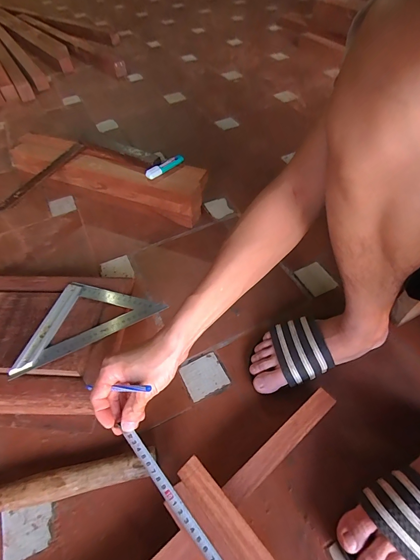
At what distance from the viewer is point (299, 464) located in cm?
43.9

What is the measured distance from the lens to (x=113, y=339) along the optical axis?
51.1 cm

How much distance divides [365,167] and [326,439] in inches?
16.47

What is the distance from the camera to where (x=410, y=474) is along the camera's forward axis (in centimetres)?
37.6

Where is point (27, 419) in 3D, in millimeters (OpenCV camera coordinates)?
(-296, 226, 482)

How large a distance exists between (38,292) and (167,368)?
354 mm

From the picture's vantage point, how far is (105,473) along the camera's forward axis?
0.417 m

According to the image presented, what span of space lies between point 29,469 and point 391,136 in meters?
0.597

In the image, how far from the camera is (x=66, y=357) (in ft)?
1.572

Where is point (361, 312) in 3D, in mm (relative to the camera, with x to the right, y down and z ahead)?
(206, 44, 407)

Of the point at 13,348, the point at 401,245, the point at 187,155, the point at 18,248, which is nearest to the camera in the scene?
the point at 401,245

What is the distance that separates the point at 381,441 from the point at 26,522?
20.65 inches

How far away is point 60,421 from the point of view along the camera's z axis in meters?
0.480

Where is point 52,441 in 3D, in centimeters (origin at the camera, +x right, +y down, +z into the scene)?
(-24.8, 25.3, 46.8)

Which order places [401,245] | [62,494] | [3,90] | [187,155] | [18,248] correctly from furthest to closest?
[3,90], [187,155], [18,248], [62,494], [401,245]

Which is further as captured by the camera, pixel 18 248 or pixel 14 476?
pixel 18 248

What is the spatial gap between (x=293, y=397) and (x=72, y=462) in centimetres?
35.6

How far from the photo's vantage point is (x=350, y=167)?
209 millimetres

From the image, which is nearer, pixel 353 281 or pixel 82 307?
pixel 353 281

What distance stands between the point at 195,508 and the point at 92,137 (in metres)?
1.125

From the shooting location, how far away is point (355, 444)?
459 mm

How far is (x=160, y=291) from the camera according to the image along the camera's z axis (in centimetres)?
62.7

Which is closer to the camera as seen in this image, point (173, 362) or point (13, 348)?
point (173, 362)
